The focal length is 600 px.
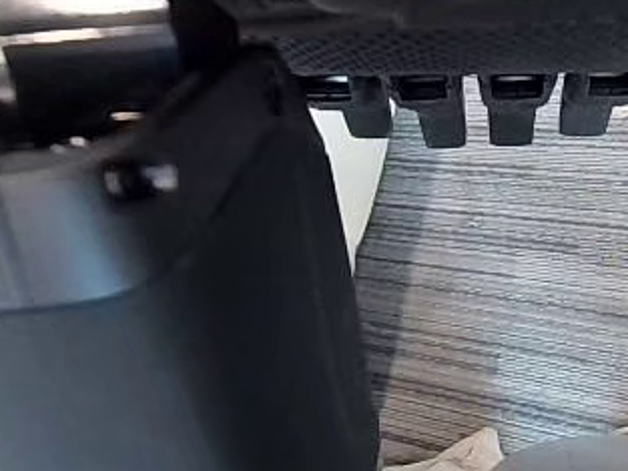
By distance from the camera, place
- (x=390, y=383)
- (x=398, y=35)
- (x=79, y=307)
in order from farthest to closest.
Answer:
(x=390, y=383) → (x=398, y=35) → (x=79, y=307)

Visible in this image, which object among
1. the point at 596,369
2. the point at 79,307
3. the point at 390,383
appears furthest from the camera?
the point at 390,383

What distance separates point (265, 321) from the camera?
0.057m

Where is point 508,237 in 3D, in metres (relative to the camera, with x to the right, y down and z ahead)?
(0.194, 0.003, 0.585)

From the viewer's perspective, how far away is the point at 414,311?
0.622 meters

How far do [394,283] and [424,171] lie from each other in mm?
128

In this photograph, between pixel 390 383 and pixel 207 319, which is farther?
pixel 390 383

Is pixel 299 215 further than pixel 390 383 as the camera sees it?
No

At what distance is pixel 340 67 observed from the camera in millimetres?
80

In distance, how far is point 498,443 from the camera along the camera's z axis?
21.36 inches

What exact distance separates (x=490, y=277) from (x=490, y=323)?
0.151 ft

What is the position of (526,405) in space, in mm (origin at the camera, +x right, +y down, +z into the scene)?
(194, 158, 536)

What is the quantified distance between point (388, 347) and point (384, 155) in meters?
0.207

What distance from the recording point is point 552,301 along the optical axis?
54.5 cm

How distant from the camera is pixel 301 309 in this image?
62mm

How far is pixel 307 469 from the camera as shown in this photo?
0.062 m

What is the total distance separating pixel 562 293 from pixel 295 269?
21.15 inches

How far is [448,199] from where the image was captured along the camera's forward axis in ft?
2.078

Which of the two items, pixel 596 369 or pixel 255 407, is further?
pixel 596 369

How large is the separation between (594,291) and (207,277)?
0.547 meters

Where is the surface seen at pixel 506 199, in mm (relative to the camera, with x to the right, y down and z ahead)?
(195, -37, 597)

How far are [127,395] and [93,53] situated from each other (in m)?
0.028

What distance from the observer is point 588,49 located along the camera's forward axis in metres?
0.072
